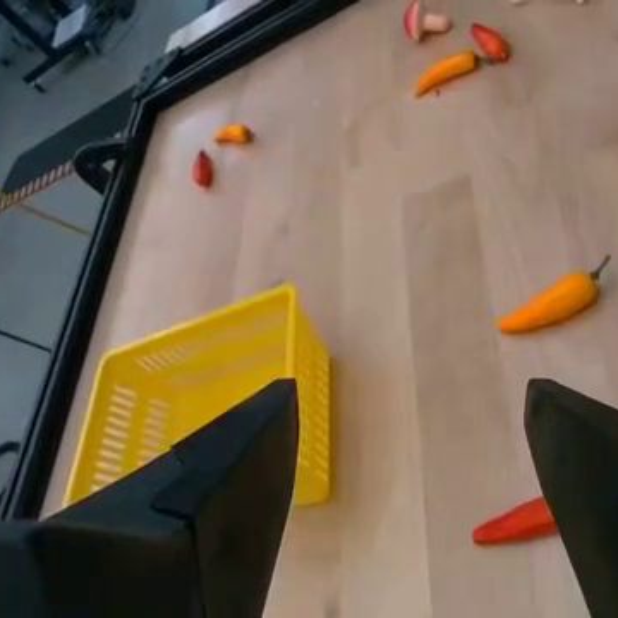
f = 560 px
Q: Suppose the orange pepper located at column 553, row 301 gets nudged to the left in the picture; would it end up more centred?
A: Yes.
Q: Which way should the gripper move sideways to bump into the red pepper located at column 517, row 519, left or right, from the camera's view?
A: Right.
Q: With a left-right mirroring error, which side of the gripper would the red pepper located at column 517, row 519 show up on in the camera image, left or right?
A: Left.
